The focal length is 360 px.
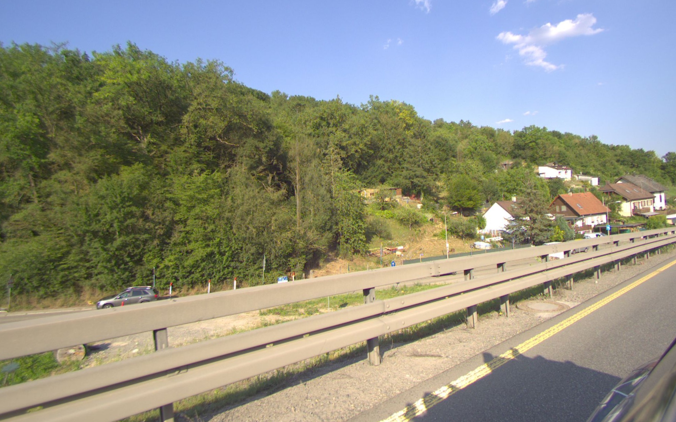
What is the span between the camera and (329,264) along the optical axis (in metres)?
46.6

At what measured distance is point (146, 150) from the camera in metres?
50.9

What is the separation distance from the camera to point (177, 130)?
51841 mm

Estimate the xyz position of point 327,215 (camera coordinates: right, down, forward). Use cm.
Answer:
(-135, 58, 4767)

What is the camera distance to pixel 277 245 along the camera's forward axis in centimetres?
3851

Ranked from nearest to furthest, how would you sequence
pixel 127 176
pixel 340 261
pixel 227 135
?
pixel 127 176, pixel 340 261, pixel 227 135

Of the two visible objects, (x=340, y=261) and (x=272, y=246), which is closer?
(x=272, y=246)

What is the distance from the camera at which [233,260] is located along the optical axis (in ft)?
126

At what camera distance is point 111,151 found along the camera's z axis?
3990cm

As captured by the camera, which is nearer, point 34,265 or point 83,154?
point 34,265

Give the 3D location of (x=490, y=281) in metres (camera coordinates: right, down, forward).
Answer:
(16.52, 7.32, 39.73)

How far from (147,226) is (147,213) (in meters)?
1.77

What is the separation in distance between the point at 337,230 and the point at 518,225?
1198 inches

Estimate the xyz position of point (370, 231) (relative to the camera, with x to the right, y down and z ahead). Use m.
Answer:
(5.38, 3.28, 60.45)

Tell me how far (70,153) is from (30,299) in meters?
13.0

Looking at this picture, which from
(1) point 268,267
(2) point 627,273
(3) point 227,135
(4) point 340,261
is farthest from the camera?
(3) point 227,135

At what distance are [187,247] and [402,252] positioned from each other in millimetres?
30140

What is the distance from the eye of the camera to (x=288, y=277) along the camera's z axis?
130 feet

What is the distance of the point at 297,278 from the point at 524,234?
132ft

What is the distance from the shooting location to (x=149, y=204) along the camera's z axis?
3700 centimetres

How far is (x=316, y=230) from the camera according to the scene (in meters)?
44.8

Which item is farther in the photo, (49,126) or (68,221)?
(49,126)

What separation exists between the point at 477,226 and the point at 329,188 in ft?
116
